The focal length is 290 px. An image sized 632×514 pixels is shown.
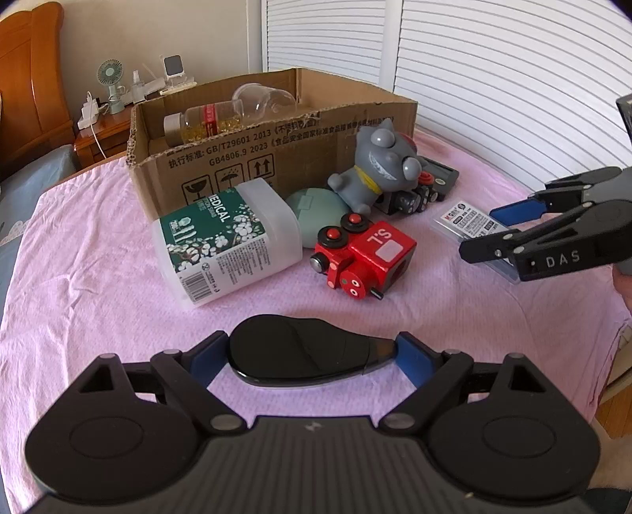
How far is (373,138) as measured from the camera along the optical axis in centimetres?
19.1

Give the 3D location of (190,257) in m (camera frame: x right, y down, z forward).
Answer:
(-0.065, -0.004, 0.148)

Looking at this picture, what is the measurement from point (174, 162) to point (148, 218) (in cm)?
4.5

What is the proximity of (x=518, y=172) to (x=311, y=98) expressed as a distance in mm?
398

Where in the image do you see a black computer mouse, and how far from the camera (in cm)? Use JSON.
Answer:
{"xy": [308, 351], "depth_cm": 14.2}

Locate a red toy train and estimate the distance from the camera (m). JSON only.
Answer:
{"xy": [363, 255], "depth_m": 0.167}

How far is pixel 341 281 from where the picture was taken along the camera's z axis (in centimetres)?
17.4

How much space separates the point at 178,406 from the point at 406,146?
0.205m

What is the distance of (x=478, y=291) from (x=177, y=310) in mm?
202

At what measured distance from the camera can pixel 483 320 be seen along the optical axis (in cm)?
16.7

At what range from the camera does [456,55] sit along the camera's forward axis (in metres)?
0.419

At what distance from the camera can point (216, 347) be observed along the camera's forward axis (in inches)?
5.05

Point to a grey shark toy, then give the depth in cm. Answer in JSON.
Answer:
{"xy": [375, 166], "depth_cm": 19.1}

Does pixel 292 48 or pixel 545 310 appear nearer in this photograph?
pixel 545 310

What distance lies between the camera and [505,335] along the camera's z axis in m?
0.157

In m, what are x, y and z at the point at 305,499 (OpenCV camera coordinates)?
(-0.001, 0.039, 0.038)

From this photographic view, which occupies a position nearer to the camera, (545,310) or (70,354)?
(70,354)

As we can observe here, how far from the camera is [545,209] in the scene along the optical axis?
197 millimetres

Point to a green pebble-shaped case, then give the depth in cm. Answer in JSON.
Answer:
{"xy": [316, 209], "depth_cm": 20.5}

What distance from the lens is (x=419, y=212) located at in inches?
9.51

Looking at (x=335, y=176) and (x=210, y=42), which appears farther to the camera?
(x=210, y=42)

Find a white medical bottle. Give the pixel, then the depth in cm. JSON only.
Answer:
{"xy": [224, 241], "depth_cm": 15.4}

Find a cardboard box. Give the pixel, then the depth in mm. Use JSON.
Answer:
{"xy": [276, 146], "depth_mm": 196}
